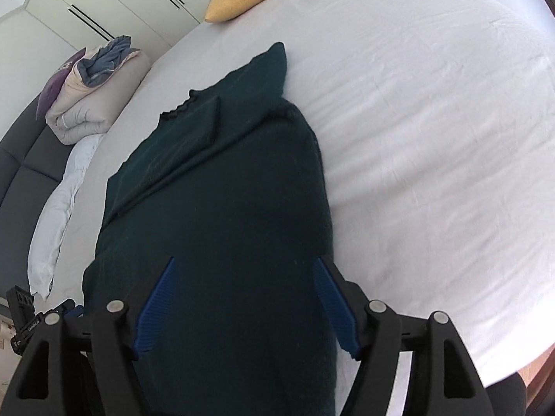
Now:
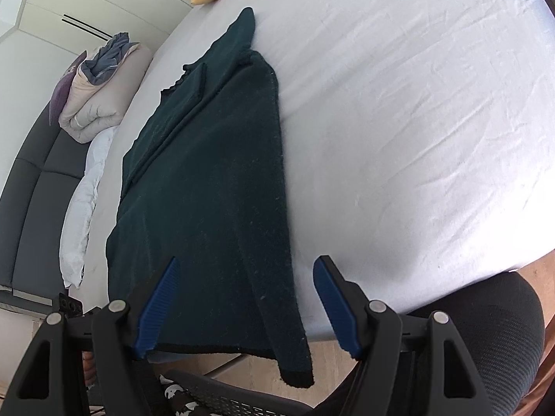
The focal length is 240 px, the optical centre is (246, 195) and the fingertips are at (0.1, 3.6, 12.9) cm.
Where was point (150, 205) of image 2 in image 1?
[140, 250]
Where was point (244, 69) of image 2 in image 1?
[276, 124]
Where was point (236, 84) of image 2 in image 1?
[266, 141]
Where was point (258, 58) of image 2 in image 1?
[299, 117]
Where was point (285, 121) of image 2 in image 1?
[333, 214]
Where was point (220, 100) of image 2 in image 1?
[242, 154]
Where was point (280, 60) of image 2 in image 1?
[324, 124]
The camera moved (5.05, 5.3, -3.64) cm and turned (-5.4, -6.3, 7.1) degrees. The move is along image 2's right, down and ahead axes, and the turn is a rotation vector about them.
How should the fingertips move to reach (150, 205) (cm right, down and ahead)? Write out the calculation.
In image 1: (140, 250)
Lens distortion: too large to triangulate
Depth ~ 34.7 cm
Right of the camera ~ -14.7 cm
Down from the camera ~ 1.4 cm
From the fingertips = (right, down, depth) - fingertips = (-14.7, 1.4, 34.7) - (0.1, 3.6, 12.9) = (-14.8, -2.2, 21.8) cm
Between the fingers? no
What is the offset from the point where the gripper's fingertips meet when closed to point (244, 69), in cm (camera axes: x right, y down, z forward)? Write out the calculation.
In image 1: (276, 124)
Lens distortion: large, but it has little effect on this depth
Corrected for the turn = (276, 124) rotated by (5.4, 6.3, -7.1) degrees = (294, 92)
Disparity in x = 294 - 244 = 50 px
Pixels from centre = 294 - 246 = 48 px
Depth = (focal length * move right - pixels from centre * move ahead) / disparity = (240 * 5.05 - 48 * (-3.64)) / 50 = (1212 - (-174.72)) / 50 = 1386.72 / 50 = 27.7 cm
Right of the camera ~ -0.3 cm
Down from the camera ~ -16.3 cm
From the fingertips = (right, down, depth) - fingertips = (-0.3, -16.3, 27.7) - (0.1, 3.6, 12.9) = (-0.4, -19.9, 14.8) cm
Between the fingers? no
